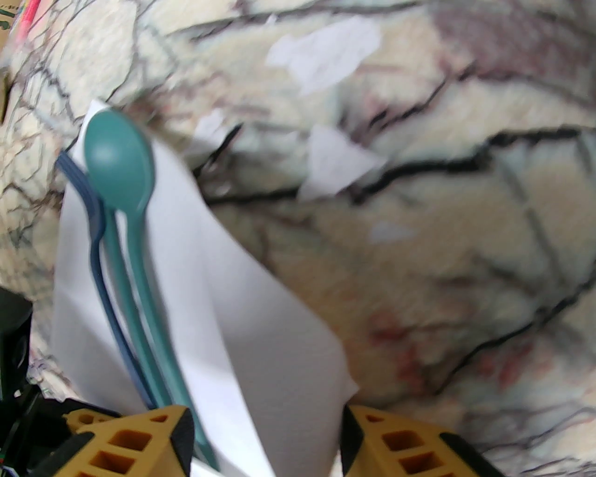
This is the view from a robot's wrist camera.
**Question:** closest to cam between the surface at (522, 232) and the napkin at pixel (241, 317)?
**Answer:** the surface at (522, 232)

